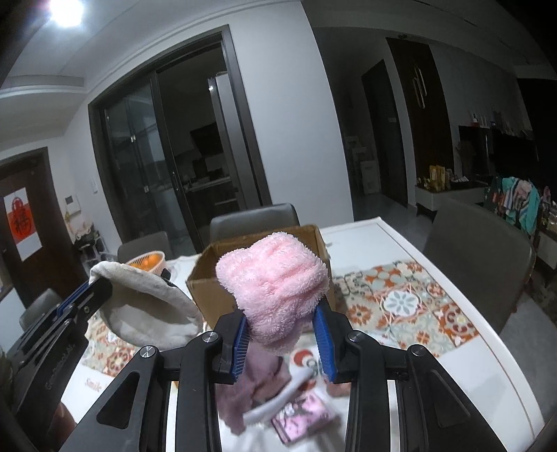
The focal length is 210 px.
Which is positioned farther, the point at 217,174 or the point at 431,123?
the point at 217,174

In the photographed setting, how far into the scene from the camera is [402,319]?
32.5 cm

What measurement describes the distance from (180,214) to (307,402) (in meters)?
1.839

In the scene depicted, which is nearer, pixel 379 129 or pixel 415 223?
pixel 415 223

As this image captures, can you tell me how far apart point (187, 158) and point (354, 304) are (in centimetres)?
390.9

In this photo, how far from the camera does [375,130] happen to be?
2.962m

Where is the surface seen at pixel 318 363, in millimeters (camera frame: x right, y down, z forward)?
(58, 197, 297)

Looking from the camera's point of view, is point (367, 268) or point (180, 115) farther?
point (180, 115)

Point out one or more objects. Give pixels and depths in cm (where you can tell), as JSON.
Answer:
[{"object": "tabletop", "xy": [466, 371]}, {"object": "open brown cardboard box", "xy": [212, 298], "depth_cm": 32.7}, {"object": "fluffy pink plush roll", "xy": [274, 282], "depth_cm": 10.6}]

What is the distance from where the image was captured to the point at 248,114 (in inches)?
51.36

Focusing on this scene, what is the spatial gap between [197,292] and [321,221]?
4.527ft

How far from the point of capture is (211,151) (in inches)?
134.11

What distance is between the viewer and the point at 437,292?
34.7 centimetres

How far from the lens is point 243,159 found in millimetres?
1552

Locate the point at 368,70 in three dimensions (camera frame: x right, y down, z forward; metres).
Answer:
(1.310, -2.548, 2.288)

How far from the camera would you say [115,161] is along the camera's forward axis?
4.936 ft

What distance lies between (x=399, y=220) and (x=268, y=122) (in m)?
1.884

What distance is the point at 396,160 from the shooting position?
2.590 metres
